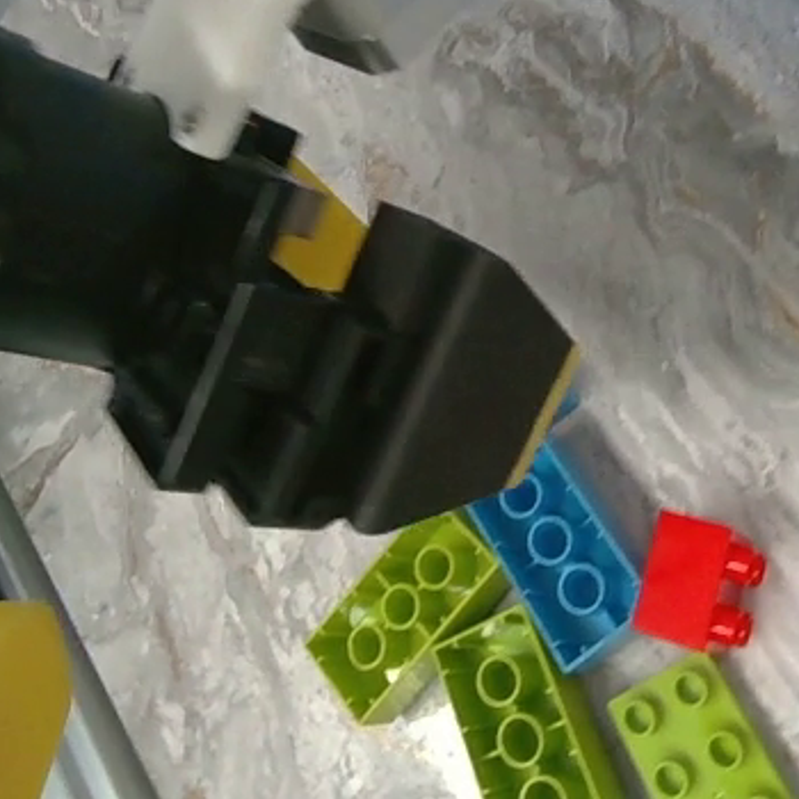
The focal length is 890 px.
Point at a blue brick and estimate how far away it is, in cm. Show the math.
Location: (555, 546)
Opposite edges: (514, 585), (608, 529)
Apparent size = √((608 - 514)² + (585 - 529)²) = 109 px
True size ≈ 3.1 cm
Depth = focal length × true size / apparent size = 890 × 3.1 / 109 = 25.3 cm
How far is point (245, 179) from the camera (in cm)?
16.1
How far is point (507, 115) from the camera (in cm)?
33.7
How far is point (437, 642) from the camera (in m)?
0.257
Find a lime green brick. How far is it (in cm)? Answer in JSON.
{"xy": [706, 770], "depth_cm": 22.6}
